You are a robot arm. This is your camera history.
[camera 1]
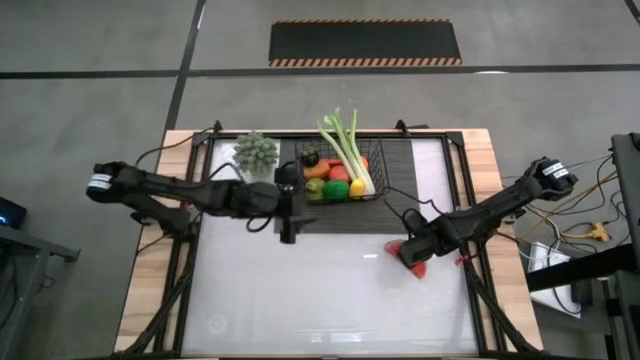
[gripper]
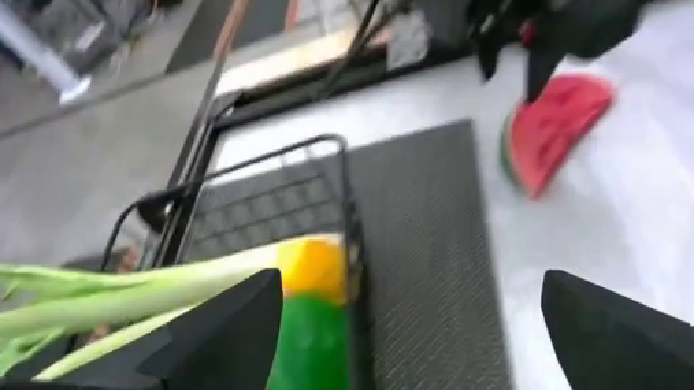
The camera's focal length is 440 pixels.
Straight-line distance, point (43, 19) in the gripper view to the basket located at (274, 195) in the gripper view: three hundred ninety-five centimetres.
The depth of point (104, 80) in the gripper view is three hundred forty-four centimetres.
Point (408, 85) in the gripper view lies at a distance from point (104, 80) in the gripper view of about three hundred fifty-one centimetres.
